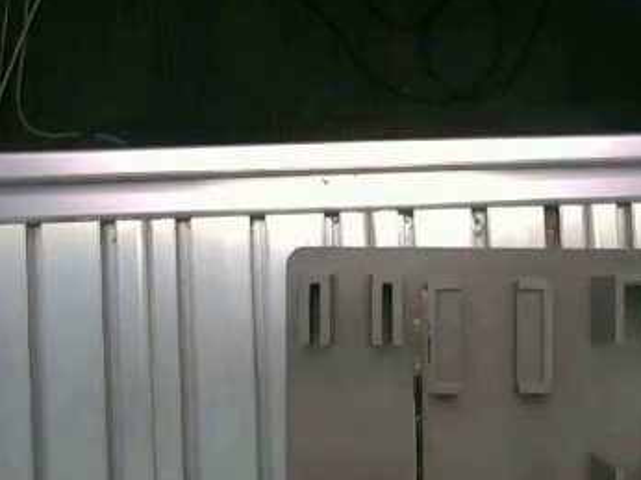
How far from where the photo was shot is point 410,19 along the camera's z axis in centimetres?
124.3

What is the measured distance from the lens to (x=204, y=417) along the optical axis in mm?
394

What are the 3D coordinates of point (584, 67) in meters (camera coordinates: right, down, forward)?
(0.448, -0.292, 1.224)

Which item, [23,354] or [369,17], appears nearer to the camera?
[23,354]

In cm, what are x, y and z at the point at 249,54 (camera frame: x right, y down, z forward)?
(-11.7, -30.8, 125.2)

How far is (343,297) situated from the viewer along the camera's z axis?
0.386 meters

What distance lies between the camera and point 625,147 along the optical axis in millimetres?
391

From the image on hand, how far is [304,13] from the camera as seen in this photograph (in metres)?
1.252

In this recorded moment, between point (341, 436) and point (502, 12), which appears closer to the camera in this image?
point (341, 436)

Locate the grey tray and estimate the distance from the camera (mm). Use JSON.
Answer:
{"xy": [486, 447], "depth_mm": 377}

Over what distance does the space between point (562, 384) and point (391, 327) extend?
0.316ft

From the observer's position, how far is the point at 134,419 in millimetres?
395

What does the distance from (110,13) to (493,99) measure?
0.657 meters

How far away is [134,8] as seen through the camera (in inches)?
49.92

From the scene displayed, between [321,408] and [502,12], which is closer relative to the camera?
[321,408]

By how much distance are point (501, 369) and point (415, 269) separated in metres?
0.069

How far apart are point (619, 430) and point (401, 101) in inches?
36.36

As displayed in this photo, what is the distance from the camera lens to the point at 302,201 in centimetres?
39.9

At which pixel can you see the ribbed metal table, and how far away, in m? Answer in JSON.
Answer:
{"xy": [71, 429], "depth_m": 0.396}
